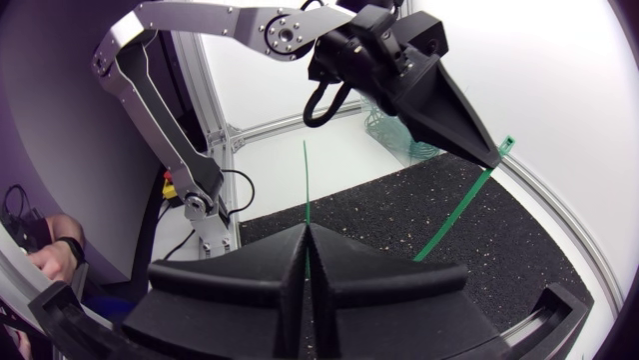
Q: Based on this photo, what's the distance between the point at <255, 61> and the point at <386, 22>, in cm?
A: 61.7 centimeters
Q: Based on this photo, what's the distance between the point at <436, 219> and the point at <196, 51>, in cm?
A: 70.9 centimeters
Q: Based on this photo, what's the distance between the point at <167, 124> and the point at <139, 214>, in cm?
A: 184.0 centimeters
